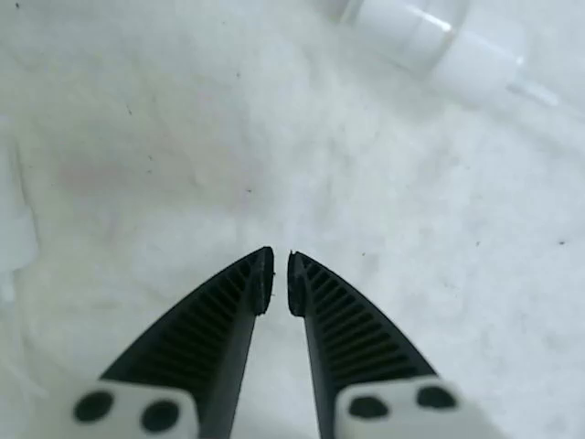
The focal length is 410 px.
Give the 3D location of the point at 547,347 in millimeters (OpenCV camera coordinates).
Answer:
(107, 56, 181)

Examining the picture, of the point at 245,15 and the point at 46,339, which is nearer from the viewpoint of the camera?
the point at 245,15

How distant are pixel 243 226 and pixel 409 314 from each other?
8.0 cm

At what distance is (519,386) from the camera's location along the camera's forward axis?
7.57 inches

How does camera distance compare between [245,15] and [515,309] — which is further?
[515,309]

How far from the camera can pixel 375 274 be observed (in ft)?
0.55

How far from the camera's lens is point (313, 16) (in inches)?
4.84

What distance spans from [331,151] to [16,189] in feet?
0.38

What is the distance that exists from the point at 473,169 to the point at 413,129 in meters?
0.03

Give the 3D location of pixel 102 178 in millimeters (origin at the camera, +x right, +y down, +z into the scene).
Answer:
(-72, -15, 150)

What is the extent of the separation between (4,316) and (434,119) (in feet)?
0.64

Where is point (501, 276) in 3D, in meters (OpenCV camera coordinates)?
(0.079, 0.023, 0.164)

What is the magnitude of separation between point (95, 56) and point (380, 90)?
3.57 inches

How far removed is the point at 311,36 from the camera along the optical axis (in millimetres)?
125

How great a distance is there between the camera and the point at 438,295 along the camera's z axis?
0.557ft

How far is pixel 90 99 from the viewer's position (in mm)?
136

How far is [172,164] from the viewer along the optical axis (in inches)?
5.76

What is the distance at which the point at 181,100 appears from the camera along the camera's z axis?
136 millimetres

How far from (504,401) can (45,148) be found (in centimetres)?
22.3

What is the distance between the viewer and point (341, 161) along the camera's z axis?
14.4 centimetres

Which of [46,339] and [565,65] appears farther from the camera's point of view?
[46,339]
